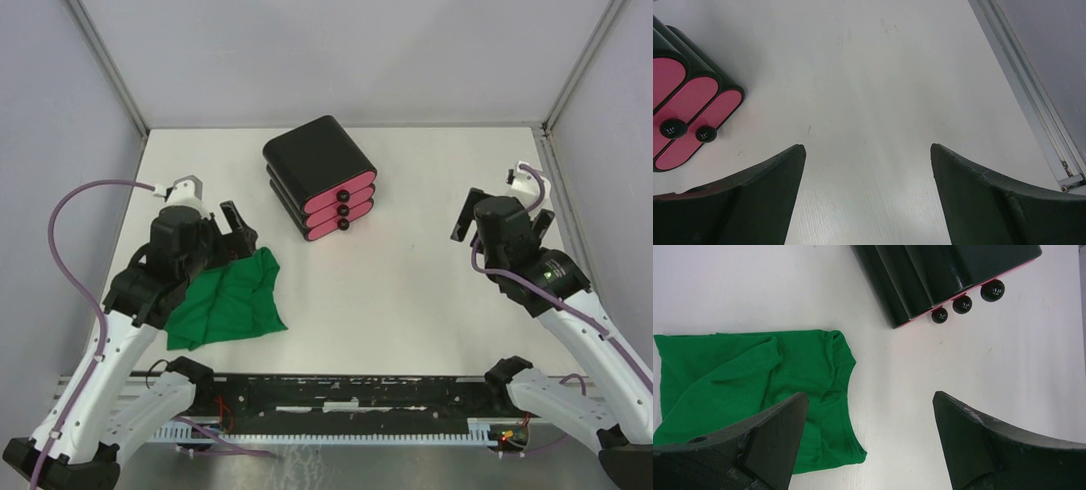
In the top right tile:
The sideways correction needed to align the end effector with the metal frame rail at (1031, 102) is 28.7 centimeters right.
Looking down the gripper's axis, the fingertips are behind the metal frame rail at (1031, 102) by 18.9 centimeters.
